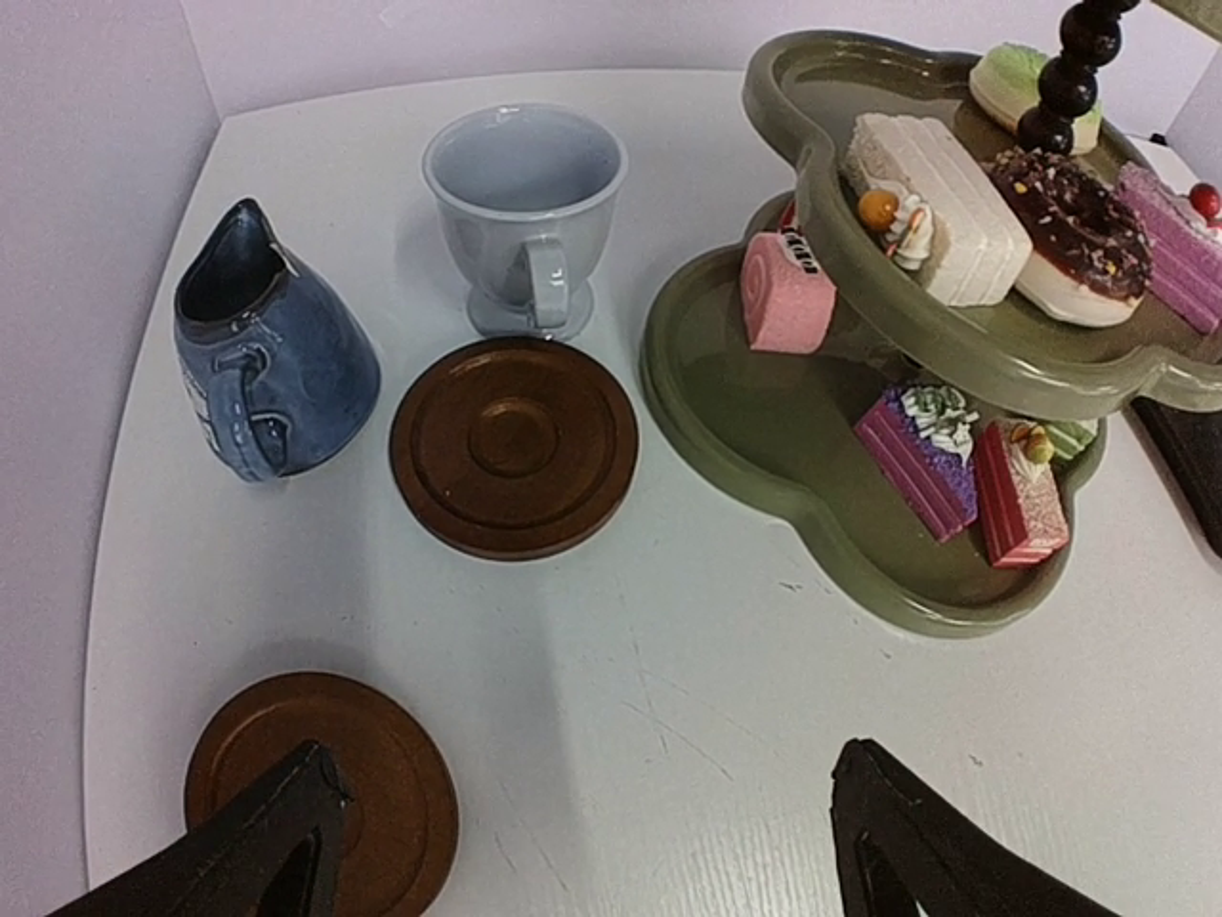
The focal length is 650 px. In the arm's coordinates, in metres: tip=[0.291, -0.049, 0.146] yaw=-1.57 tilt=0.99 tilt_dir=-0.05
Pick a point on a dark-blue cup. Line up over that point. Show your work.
Dark-blue cup: pixel (281, 377)
Going straight down, the gripper lands at: (564, 794)
Gap right in the picture ≈ -0.117 m
Gap up in the picture ≈ 0.144 m
Picture right, in the arm's axes = (cos(yaw), sin(yaw)) = (cos(-1.57), sin(-1.57)) = (0.001, -1.000)
Picture up, in the arm's axes = (-sin(yaw), cos(yaw)) = (1.000, 0.001)
Move = gap right · picture right + gap up · picture up = -0.117 · (0.001, -1.000) + 0.144 · (1.000, 0.001) = (0.144, 0.117) m
New position = tip + move = (0.291, -0.049) + (0.144, 0.117) = (0.435, 0.068) m
Distance to move = √(0.144² + 0.117²) = 0.186 m
Lined up to begin with (within 0.02 m)? 0.186 ≥ 0.02, so no
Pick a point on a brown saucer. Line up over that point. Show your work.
Brown saucer: pixel (516, 430)
Going straight down, the gripper lands at: (564, 794)
Gap right in the picture ≈ -0.024 m
Gap up in the picture ≈ 0.153 m
Picture right, in the arm's axes = (cos(yaw), sin(yaw)) = (cos(-1.57), sin(-1.57)) = (0.001, -1.000)
Picture up, in the arm's axes = (-sin(yaw), cos(yaw)) = (1.000, 0.001)
Move = gap right · picture right + gap up · picture up = -0.024 · (0.001, -1.000) + 0.153 · (1.000, 0.001) = (0.153, 0.024) m
New position = tip + move = (0.291, -0.049) + (0.153, 0.024) = (0.444, -0.025) m
Distance to move = √(0.153² + 0.024²) = 0.155 m
Lined up to begin with (within 0.02 m)? 0.155 ≥ 0.02, so no
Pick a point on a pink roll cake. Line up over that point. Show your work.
Pink roll cake: pixel (787, 287)
Going straight down, the gripper lands at: (564, 794)
Gap right in the picture ≈ 0.103 m
Gap up in the picture ≈ 0.220 m
Picture right, in the arm's axes = (cos(yaw), sin(yaw)) = (cos(-1.57), sin(-1.57)) = (0.001, -1.000)
Picture up, in the arm's axes = (-sin(yaw), cos(yaw)) = (1.000, 0.001)
Move = gap right · picture right + gap up · picture up = 0.103 · (0.001, -1.000) + 0.220 · (1.000, 0.001) = (0.220, -0.103) m
New position = tip + move = (0.291, -0.049) + (0.220, -0.103) = (0.511, -0.152) m
Distance to move = √(0.220² + (-0.103)²) = 0.243 m
Lined up to begin with (within 0.02 m)? 0.243 ≥ 0.02, so no
